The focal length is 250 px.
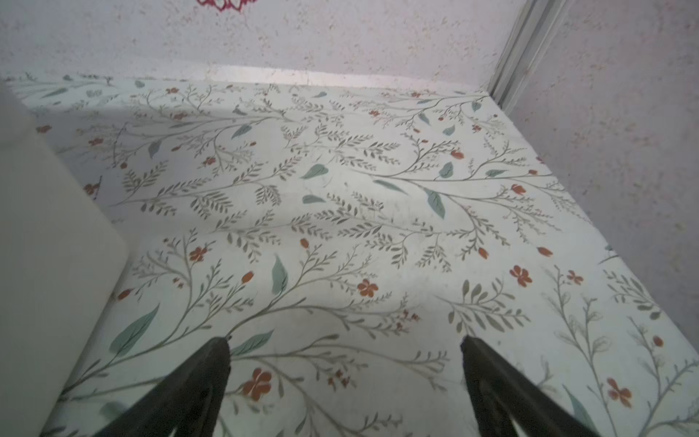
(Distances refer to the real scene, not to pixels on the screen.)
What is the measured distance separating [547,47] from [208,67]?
53.7 centimetres

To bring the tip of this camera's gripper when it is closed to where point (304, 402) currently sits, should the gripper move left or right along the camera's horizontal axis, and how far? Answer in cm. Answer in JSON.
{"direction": "left", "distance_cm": 2.4}

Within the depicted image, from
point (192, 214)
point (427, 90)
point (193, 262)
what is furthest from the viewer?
point (427, 90)

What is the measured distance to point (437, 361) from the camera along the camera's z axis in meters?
0.158

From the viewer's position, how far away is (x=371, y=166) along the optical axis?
0.276 m

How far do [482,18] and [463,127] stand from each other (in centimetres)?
18.4

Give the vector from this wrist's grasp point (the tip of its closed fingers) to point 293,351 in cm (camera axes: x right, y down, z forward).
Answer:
(-3.3, 3.3, 6.3)

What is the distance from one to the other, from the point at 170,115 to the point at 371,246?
310mm

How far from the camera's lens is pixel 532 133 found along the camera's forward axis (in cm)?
38.9

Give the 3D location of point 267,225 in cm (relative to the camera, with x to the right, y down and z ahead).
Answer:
(-7.1, 1.1, 21.8)

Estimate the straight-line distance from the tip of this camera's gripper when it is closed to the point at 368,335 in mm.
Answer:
78

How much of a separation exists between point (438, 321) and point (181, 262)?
0.655 ft

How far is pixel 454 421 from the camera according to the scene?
0.140 meters

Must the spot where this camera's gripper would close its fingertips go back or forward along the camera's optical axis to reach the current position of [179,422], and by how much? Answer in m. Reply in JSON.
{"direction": "back", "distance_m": 0.026}

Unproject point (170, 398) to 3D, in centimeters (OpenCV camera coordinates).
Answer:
(-4.7, 4.6, 6.4)

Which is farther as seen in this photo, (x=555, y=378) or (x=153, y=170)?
(x=153, y=170)

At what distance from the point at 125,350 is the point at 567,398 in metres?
0.276

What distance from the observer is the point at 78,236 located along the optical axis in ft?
0.485

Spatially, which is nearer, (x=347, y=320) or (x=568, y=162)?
(x=347, y=320)

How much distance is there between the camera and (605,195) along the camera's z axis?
0.283 m

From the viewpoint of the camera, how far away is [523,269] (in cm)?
20.3

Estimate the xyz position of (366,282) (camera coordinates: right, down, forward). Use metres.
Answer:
(0.015, 0.051, 0.189)

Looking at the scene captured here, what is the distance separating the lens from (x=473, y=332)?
0.558 ft

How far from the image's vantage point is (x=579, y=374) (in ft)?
0.517

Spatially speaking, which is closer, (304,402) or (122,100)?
(304,402)

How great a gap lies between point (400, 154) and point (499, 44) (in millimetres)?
294

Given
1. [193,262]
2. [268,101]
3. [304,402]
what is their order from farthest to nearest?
1. [268,101]
2. [193,262]
3. [304,402]
